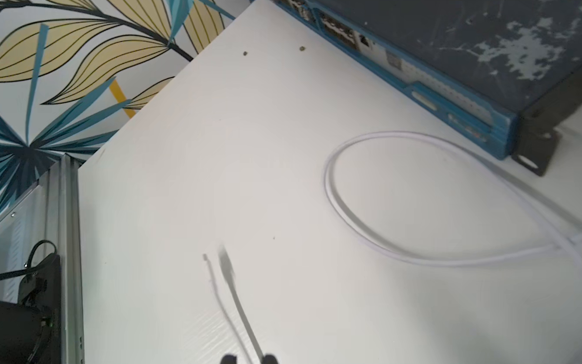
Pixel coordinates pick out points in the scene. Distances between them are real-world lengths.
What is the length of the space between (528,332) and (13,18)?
598mm

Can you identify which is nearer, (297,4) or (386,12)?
(386,12)

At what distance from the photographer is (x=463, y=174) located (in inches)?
8.54

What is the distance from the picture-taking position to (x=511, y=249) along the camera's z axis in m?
0.187

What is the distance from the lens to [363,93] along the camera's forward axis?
28.2 centimetres

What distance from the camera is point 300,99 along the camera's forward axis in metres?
0.309

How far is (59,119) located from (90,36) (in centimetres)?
14.3

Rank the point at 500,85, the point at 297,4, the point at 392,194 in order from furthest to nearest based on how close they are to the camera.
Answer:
the point at 297,4
the point at 392,194
the point at 500,85

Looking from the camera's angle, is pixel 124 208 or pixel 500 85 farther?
pixel 124 208

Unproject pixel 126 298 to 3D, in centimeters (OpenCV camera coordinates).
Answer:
(-17.1, 11.3, 27.5)

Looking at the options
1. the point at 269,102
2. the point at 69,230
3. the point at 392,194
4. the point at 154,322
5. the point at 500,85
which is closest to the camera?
the point at 500,85

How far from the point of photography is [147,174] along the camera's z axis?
1.163ft

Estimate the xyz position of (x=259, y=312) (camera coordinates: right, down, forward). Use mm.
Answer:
(-25, 94, 220)

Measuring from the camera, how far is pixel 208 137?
0.339m

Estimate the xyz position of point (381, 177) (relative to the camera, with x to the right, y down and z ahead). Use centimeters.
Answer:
(6.7, -0.2, 23.7)

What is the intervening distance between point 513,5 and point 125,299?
37.5 cm

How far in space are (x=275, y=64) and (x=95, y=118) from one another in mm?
352

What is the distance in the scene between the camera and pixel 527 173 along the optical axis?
7.99 inches

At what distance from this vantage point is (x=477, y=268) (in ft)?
0.617

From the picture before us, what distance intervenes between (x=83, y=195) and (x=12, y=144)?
0.591 feet

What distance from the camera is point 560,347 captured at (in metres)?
0.160

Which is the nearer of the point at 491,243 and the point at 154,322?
the point at 491,243
